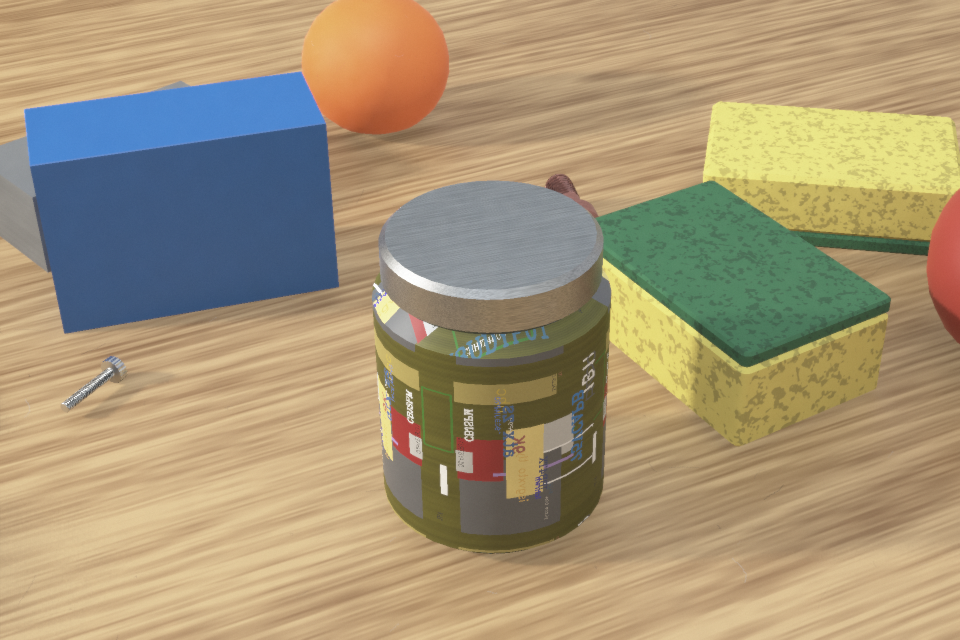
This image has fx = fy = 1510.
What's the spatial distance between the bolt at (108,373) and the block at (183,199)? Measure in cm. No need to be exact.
7
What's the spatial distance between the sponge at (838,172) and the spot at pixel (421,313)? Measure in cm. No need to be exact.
25
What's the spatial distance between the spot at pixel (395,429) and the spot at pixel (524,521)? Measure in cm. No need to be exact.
5
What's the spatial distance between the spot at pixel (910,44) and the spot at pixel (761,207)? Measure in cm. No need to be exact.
22
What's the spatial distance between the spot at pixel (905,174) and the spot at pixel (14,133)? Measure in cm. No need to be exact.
41
